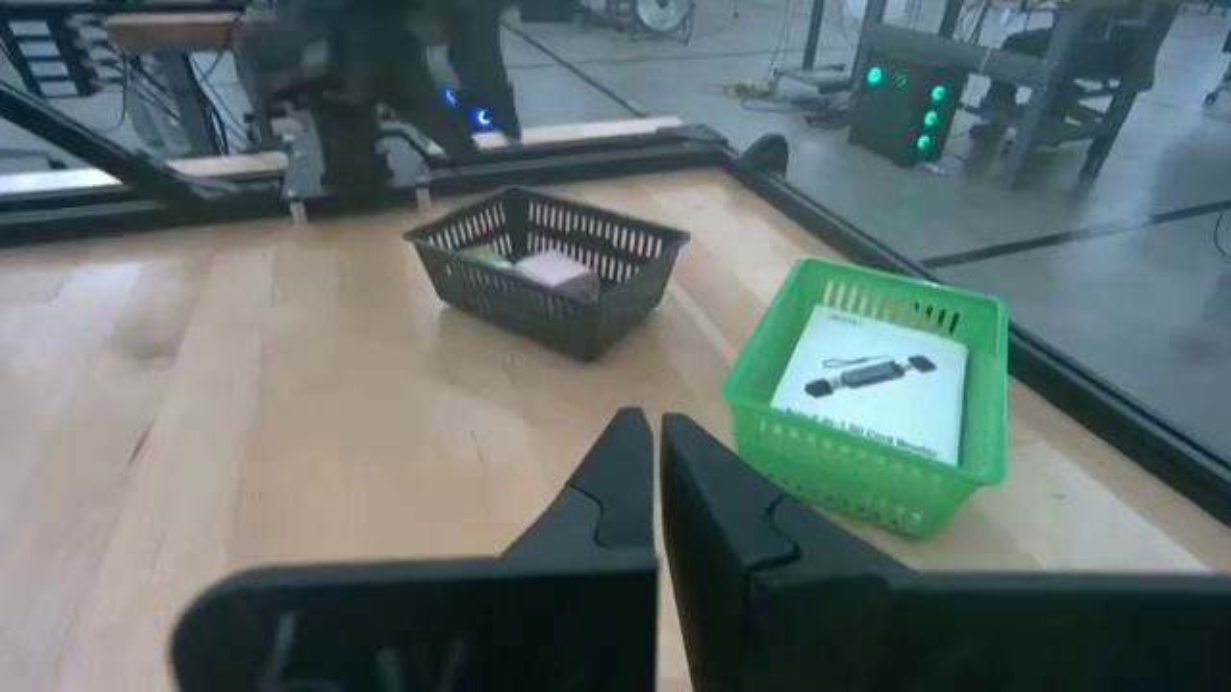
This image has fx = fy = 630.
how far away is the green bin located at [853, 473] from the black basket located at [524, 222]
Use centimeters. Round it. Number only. 31
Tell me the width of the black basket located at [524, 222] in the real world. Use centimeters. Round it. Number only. 17
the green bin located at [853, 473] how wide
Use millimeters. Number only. 118
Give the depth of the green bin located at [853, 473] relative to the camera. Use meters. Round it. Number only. 0.27
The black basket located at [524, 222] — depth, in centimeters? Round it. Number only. 48
